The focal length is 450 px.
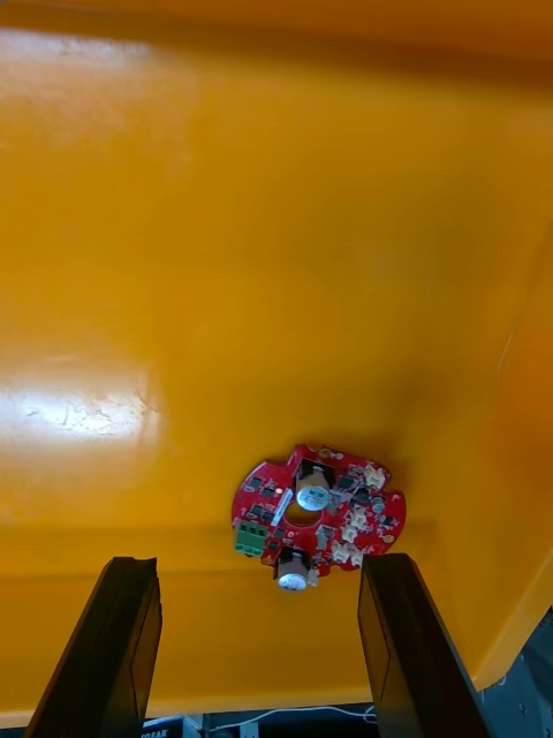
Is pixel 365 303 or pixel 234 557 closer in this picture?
pixel 365 303

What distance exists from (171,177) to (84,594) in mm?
230

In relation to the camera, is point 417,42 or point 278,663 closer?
point 417,42

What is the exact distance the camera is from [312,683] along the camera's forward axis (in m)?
0.23

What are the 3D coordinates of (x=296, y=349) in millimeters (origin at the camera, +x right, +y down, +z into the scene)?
(14, -3, 198)

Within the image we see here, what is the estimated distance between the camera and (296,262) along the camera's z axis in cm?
17.8

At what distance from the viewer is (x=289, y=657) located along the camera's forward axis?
9.34 inches

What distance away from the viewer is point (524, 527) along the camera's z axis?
7.67 inches

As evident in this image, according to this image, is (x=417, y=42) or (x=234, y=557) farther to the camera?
(x=234, y=557)

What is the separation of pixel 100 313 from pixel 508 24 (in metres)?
0.17

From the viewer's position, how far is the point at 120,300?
179mm

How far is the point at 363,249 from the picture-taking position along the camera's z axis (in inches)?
7.00

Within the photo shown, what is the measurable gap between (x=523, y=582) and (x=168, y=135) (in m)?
0.23

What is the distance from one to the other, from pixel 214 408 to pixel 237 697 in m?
0.15

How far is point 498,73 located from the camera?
151 mm

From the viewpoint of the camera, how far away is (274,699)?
8.76 inches

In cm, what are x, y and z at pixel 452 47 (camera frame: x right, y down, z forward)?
(6.1, -10.1, 14.6)
